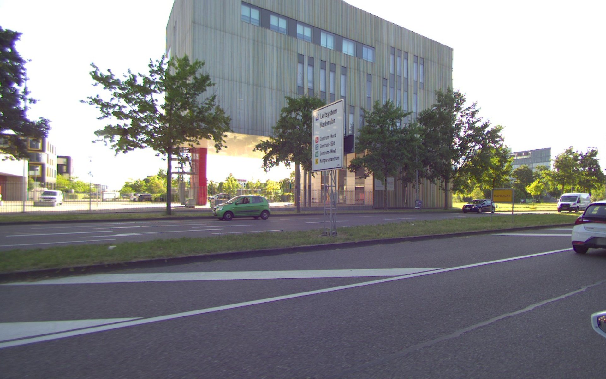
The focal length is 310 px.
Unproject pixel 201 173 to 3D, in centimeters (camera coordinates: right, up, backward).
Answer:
(-1317, 221, -3932)

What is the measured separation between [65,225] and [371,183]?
104ft

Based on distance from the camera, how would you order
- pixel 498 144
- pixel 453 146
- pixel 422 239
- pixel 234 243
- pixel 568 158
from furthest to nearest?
pixel 568 158 → pixel 498 144 → pixel 453 146 → pixel 422 239 → pixel 234 243

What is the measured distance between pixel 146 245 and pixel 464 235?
9.87 meters

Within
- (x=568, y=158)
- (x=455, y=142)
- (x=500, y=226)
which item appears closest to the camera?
(x=500, y=226)

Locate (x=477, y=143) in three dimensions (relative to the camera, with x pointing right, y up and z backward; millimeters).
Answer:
(18867, 5078, -33990)

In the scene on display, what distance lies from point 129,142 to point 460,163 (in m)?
33.3

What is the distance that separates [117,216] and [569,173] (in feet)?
207

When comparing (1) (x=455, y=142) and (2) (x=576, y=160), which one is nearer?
(1) (x=455, y=142)

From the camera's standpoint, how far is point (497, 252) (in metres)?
7.74

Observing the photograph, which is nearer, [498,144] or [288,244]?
[288,244]

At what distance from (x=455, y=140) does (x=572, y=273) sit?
30951 mm

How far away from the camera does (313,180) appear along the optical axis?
5024 centimetres

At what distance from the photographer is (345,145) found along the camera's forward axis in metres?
9.68

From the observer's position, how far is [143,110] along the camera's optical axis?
19.5m

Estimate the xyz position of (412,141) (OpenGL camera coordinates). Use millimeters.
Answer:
(9844, 4454, -28471)

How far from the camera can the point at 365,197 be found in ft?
131

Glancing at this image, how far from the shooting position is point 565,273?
5991mm

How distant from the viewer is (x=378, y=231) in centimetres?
1028

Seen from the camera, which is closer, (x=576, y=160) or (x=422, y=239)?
(x=422, y=239)

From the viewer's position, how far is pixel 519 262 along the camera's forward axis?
669cm

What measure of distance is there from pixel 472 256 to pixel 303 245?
3.99m

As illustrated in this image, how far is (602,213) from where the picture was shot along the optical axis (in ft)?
23.6
